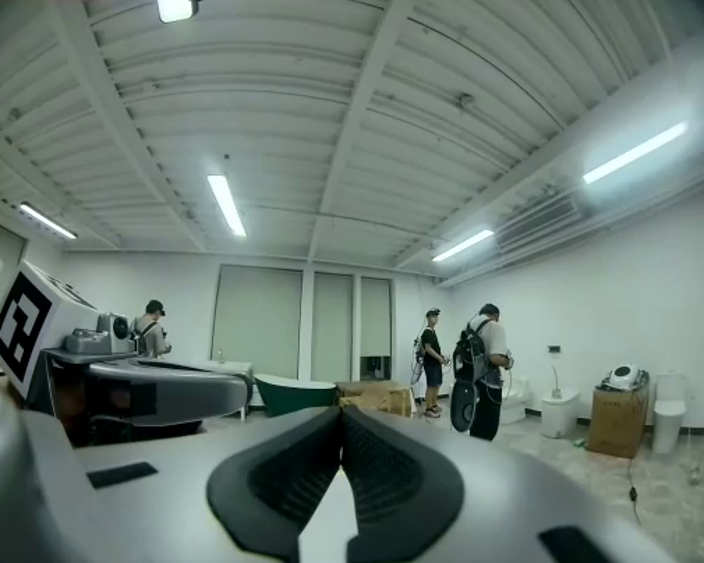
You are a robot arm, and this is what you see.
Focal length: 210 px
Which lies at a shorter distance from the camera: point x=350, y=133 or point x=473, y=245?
Point x=350, y=133
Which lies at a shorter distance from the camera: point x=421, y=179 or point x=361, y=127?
Point x=361, y=127
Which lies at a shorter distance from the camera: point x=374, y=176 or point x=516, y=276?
Point x=374, y=176
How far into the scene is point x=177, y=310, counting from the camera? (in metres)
3.1 m
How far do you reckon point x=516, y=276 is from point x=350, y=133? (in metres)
3.4 m
